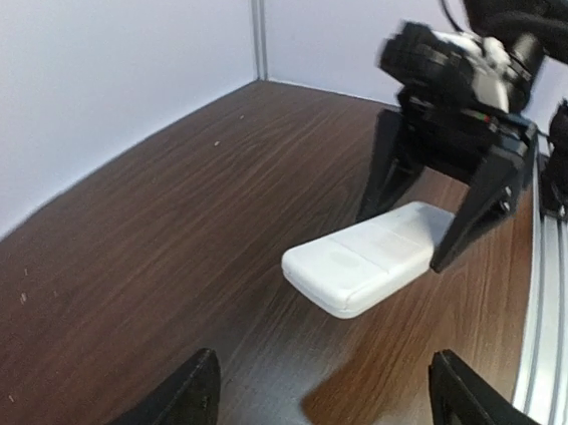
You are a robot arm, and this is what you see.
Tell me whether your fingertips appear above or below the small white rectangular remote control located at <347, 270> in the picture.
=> Below.
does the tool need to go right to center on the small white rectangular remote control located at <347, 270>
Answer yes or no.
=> Yes.
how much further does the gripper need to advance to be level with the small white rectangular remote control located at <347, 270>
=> 7.2 centimeters.
